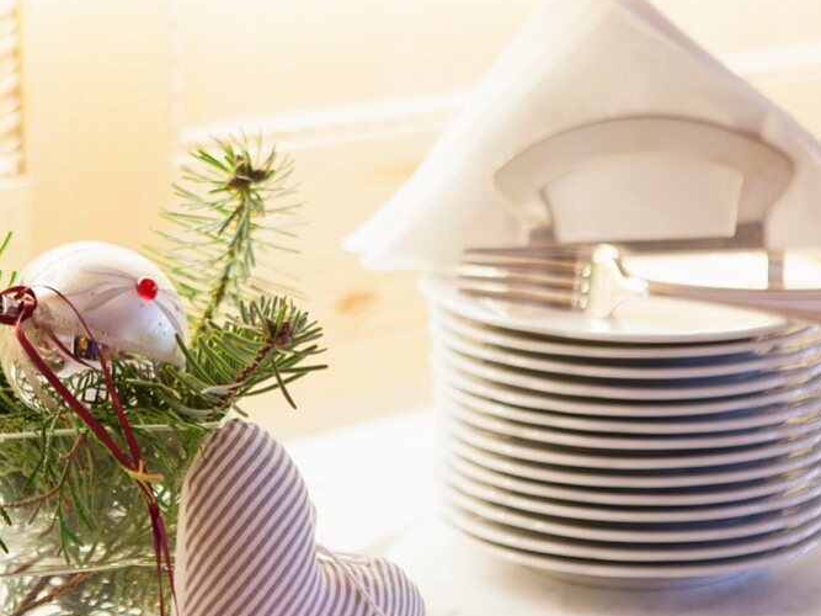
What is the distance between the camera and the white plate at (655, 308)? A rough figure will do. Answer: Close to 36 inches.
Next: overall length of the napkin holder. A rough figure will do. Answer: It's 5 inches long.
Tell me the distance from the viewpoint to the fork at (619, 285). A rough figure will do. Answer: Around 36 inches.
